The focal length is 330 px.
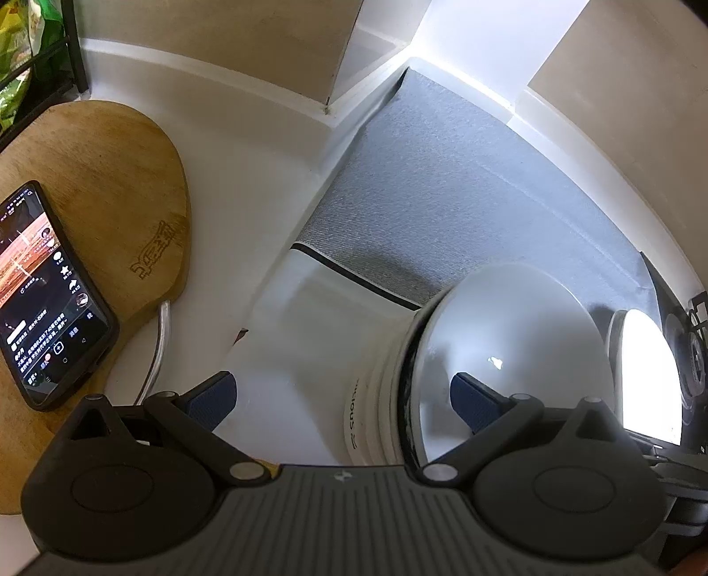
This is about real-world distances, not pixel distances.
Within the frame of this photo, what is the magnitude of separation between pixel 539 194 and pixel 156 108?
17.53 inches

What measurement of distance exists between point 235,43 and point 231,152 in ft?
0.325

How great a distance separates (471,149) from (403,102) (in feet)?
0.309

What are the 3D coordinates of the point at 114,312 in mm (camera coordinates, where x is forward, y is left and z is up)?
(157, 139, -13)

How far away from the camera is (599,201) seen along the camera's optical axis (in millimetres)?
414

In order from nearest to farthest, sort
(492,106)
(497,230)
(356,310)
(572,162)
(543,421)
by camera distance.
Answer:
(543,421)
(356,310)
(497,230)
(492,106)
(572,162)

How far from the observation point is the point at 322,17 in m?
0.168

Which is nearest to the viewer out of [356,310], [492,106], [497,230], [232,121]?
[356,310]

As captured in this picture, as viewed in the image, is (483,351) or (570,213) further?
(570,213)

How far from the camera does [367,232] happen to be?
0.244 metres

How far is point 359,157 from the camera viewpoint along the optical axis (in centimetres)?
27.4

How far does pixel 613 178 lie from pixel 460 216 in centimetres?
43.7

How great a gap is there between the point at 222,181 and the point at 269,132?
66 millimetres

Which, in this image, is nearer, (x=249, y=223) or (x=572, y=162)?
(x=249, y=223)

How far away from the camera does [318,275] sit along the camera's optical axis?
0.219 metres

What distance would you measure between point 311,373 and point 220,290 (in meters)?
0.079

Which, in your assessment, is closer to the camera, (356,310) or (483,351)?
(483,351)

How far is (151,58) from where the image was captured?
21.6 centimetres

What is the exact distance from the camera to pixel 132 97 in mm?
239

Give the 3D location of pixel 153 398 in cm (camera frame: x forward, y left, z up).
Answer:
(8.3, 6.0, -3.3)

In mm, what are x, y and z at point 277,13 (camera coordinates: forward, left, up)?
(172, 53, 204)

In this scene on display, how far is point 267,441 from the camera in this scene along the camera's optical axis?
17.0 cm

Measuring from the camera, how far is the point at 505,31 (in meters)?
0.259
